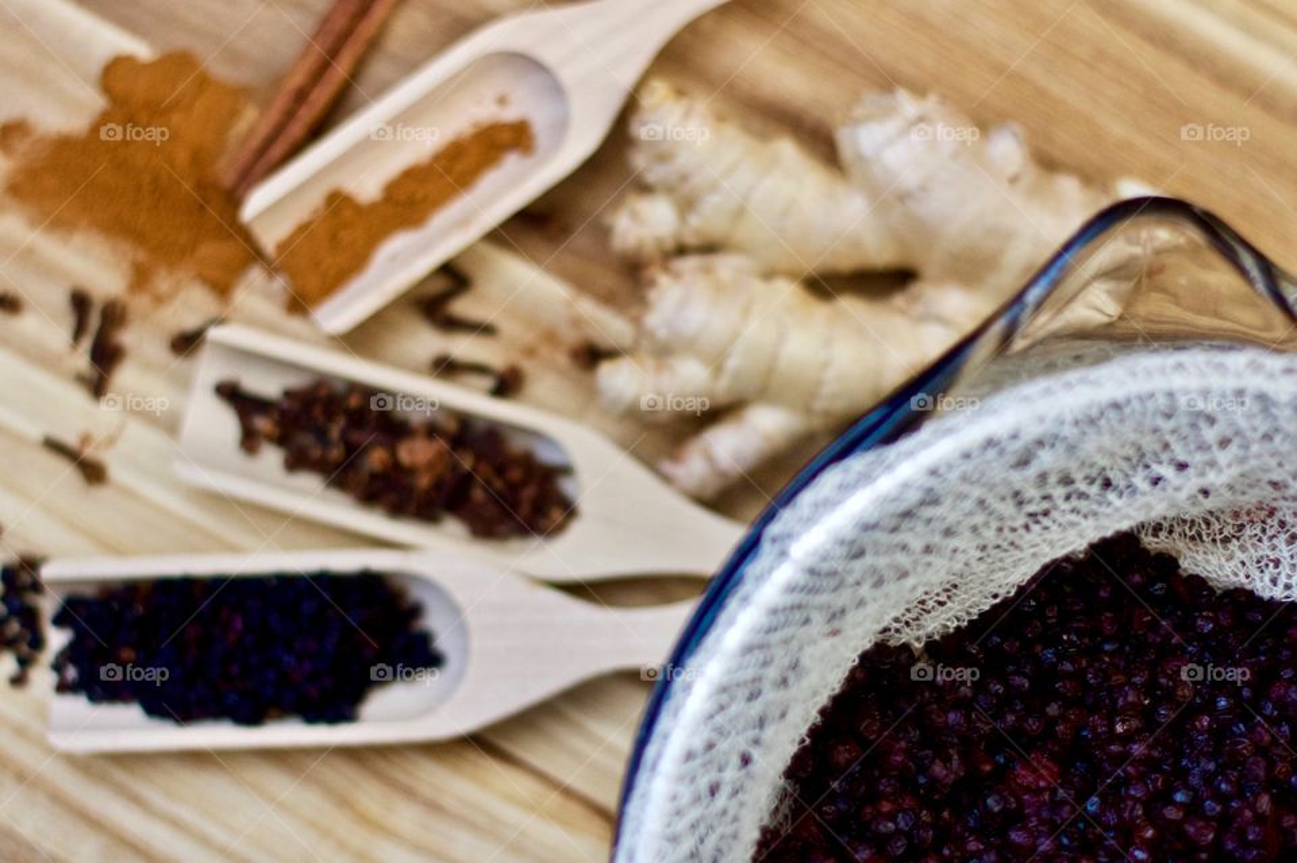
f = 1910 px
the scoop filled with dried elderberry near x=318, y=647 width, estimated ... 2.9 cm
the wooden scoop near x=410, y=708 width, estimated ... 2.9 cm
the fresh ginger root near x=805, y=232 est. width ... 5.8 cm
